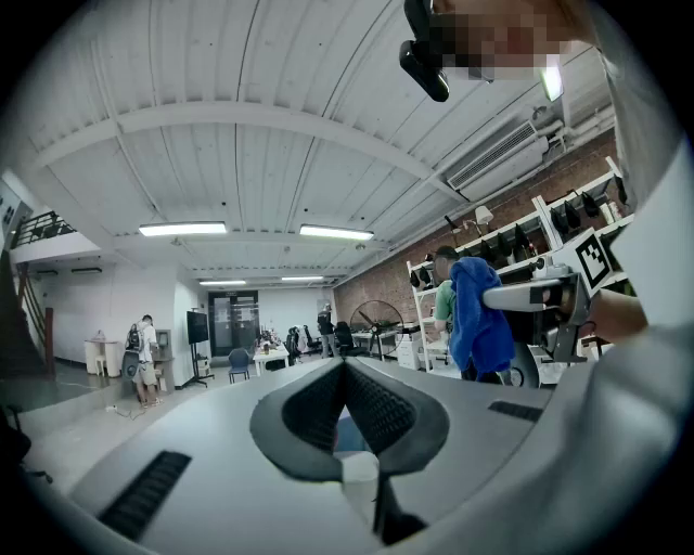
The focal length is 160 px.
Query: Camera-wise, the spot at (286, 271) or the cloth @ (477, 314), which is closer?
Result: the cloth @ (477, 314)
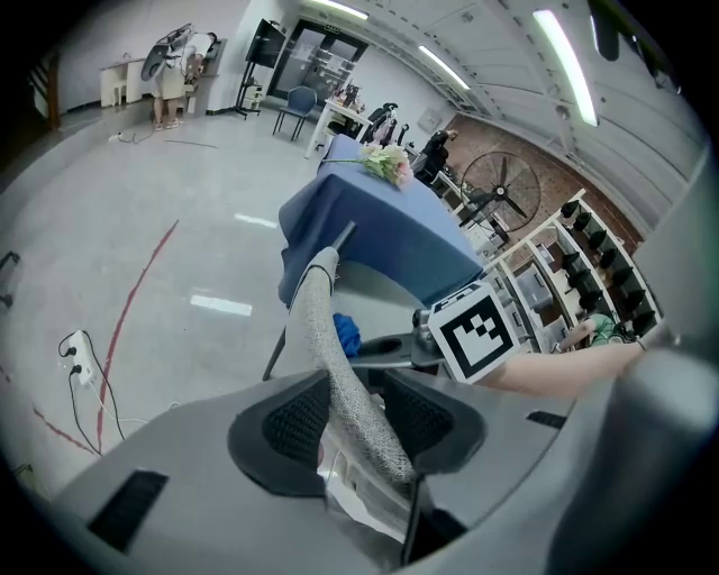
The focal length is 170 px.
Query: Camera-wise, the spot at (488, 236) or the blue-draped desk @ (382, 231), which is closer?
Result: the blue-draped desk @ (382, 231)
